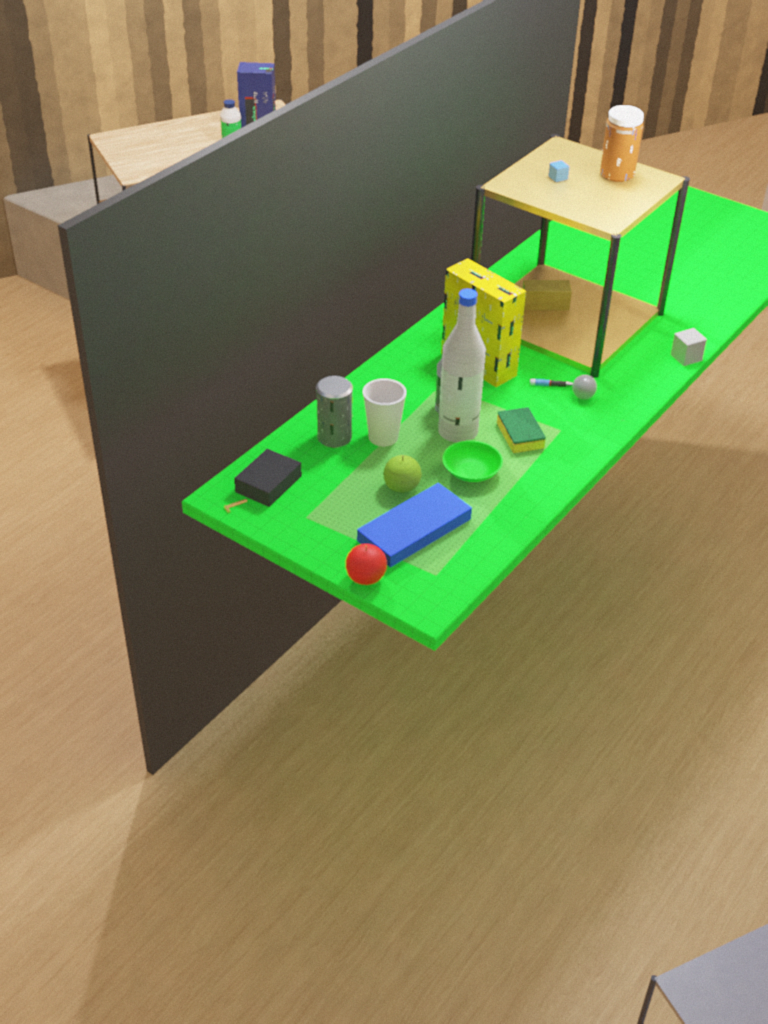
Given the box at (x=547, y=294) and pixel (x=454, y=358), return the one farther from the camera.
The box at (x=547, y=294)
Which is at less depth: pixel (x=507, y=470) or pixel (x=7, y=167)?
Pixel (x=507, y=470)
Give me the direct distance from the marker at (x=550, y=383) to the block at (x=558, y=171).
About 41 centimetres
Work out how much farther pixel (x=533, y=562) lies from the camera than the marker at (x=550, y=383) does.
About 98 centimetres
